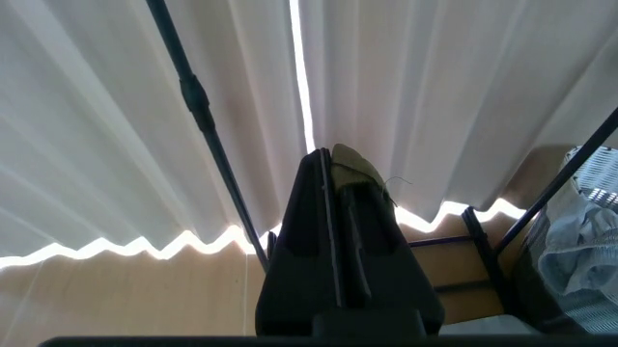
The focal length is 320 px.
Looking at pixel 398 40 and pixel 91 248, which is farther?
pixel 91 248

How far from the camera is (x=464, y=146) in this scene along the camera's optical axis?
2.821 ft

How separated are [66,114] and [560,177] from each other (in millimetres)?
1131

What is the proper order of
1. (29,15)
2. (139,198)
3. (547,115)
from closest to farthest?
(29,15)
(547,115)
(139,198)

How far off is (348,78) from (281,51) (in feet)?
0.55

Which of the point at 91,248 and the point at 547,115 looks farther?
the point at 91,248

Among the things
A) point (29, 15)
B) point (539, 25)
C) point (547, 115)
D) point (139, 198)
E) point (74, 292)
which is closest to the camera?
point (29, 15)

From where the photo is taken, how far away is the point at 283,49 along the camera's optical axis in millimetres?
589

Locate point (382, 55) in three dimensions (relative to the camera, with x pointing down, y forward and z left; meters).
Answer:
(-0.236, 0.638, -0.155)

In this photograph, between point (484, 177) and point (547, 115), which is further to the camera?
point (484, 177)

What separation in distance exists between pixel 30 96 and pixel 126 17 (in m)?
0.30

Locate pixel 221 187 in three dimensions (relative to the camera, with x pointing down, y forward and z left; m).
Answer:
(0.048, 0.998, 0.266)

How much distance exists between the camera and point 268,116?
0.77 meters

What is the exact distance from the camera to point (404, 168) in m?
0.97

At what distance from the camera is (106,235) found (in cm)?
114.7

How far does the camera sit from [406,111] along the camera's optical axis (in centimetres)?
75.9

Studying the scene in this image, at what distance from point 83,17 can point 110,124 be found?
0.928 ft

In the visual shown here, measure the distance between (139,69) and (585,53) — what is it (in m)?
0.92

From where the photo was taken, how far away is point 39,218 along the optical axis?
1.04 metres

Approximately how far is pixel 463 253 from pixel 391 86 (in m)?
0.73

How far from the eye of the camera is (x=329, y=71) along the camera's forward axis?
63.8 centimetres

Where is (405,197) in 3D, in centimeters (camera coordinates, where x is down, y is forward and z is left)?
(8.7, 110.4, -34.5)

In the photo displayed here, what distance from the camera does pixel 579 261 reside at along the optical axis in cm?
64.0
